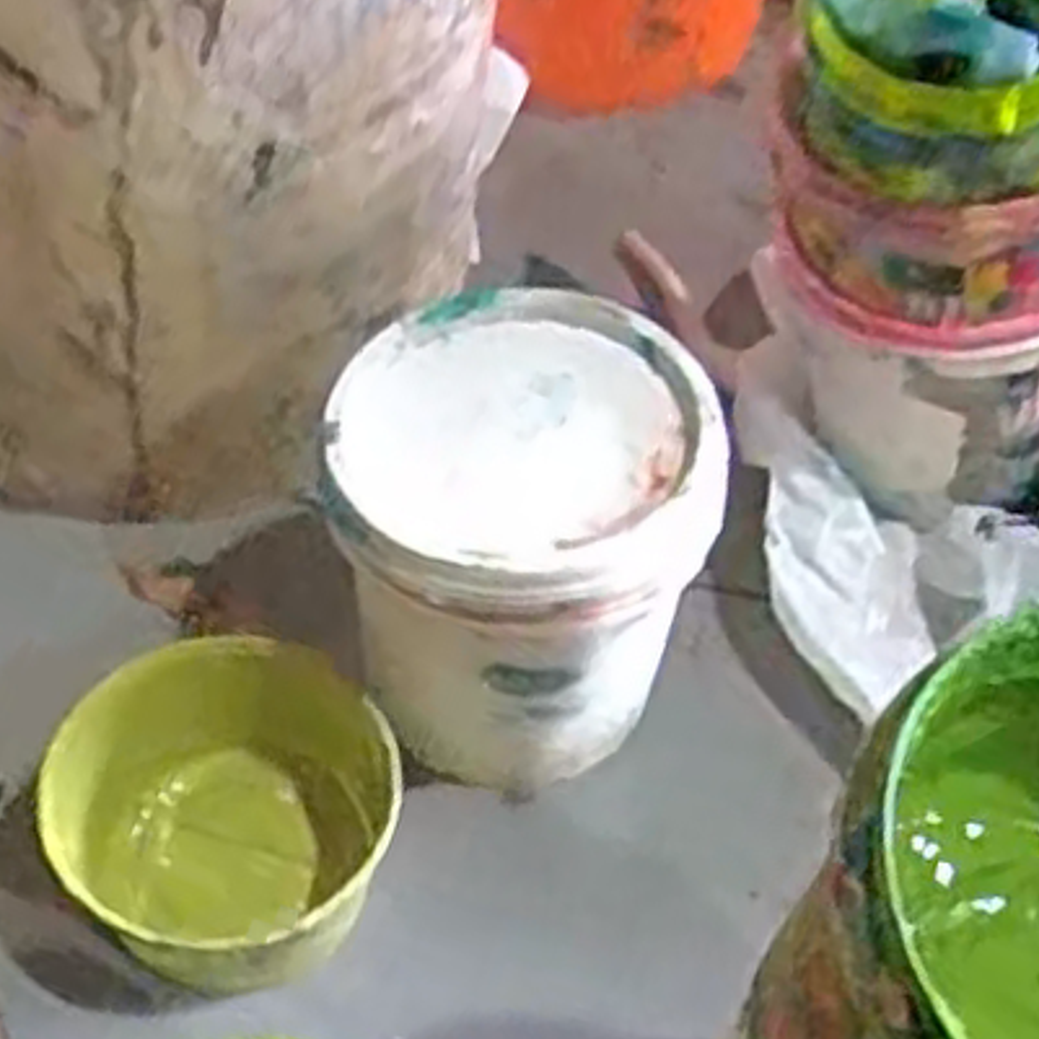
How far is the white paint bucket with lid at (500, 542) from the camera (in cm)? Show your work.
Endpoints: (522, 288), (522, 796)
Actual size ≈ 17.5 cm
Size in the image = 796 - 288 = 508 px
Focal length ≈ 1620 px
Depth = focal length * actual size / size in the image = 1620 * 17.5 / 508 = 55.8 cm
